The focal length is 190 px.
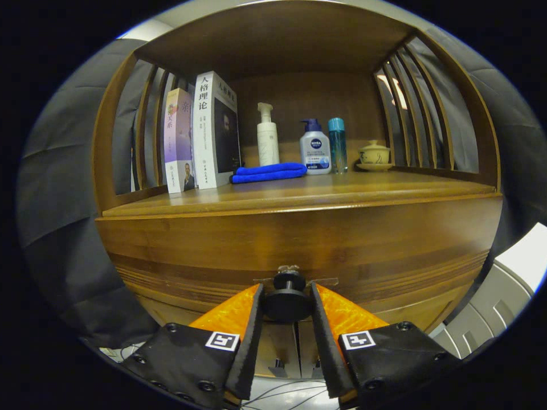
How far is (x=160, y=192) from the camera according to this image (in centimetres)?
31.8

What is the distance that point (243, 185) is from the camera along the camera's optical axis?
0.915 ft

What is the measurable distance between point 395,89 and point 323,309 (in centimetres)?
51.0

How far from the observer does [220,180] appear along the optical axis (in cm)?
30.9

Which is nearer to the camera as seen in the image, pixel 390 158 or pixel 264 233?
pixel 264 233

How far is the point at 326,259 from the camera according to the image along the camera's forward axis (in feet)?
0.472

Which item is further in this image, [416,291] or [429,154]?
[429,154]

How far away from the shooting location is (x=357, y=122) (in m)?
0.408

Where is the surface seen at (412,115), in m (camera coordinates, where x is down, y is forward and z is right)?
(-0.224, 0.264, 0.283)

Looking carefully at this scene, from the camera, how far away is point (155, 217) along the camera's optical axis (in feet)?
0.530

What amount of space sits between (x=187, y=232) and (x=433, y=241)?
0.234m

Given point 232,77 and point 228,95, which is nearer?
point 228,95

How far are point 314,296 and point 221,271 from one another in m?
0.089

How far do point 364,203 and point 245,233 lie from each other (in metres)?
0.098

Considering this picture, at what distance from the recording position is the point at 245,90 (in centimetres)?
42.7

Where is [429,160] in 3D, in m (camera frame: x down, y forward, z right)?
(-0.103, 0.251, 0.292)

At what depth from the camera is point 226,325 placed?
80 millimetres

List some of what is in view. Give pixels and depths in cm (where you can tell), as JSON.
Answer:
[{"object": "drawer knob", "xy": [287, 300], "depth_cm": 11.4}, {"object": "slatted side wall", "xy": [422, 114], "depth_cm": 22.9}, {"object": "pump bottle", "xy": [267, 137], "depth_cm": 35.6}, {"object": "lidded cup", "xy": [374, 155], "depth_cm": 33.9}, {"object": "slim bottle", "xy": [337, 146], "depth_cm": 34.9}, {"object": "desk", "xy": [318, 191]}]
